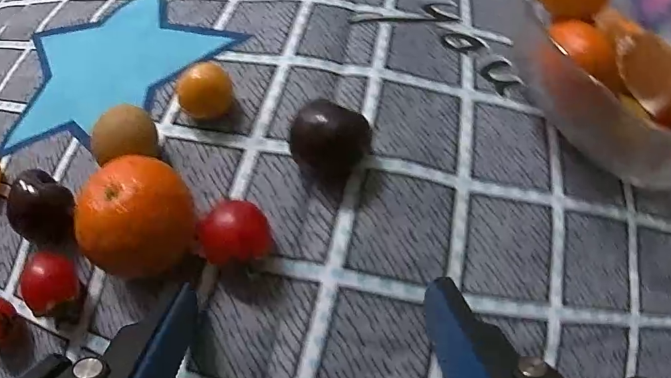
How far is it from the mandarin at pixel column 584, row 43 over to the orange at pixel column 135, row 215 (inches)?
My estimate is 6.2 in.

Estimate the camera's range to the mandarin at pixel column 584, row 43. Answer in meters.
Estimated at 0.117 m.

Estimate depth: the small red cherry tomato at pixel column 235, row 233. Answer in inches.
Somewhere near 4.6 in.

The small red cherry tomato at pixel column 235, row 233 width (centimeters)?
That'd be about 2.2 cm.

